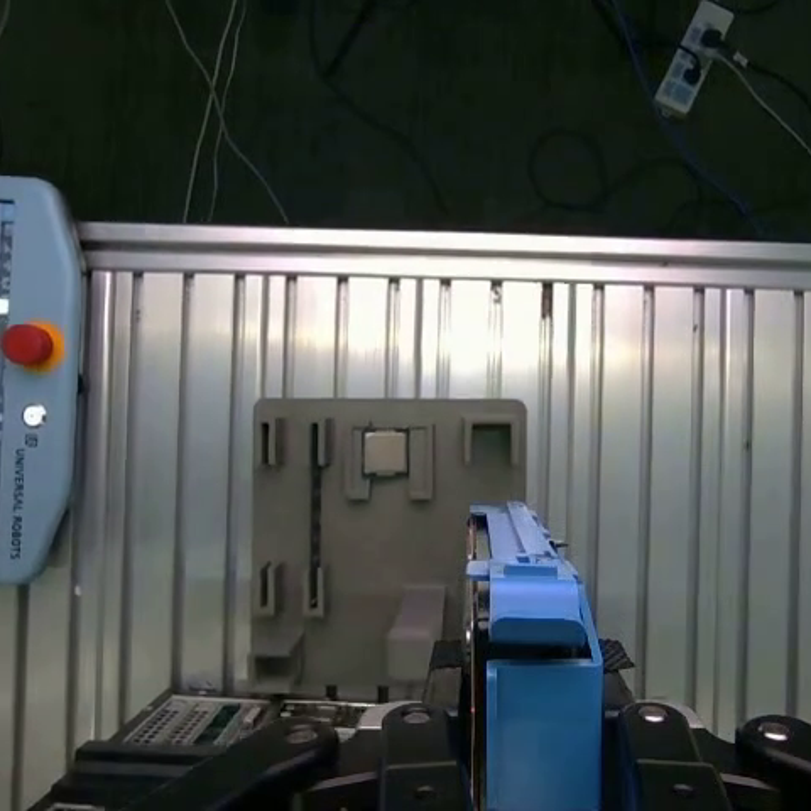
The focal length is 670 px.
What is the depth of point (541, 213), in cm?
135.9
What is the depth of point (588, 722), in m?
0.12
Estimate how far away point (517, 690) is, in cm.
11.9
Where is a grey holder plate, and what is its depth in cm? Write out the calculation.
Pixel: (372, 566)
Edges: (387, 399), (387, 686)
Size in pixels = 686 - 399 = 287 px
Physical size ≈ 21.8 cm
Distance from the camera = focal length × physical size / size in pixels = 670 × 21.8 / 287 = 50.9 cm
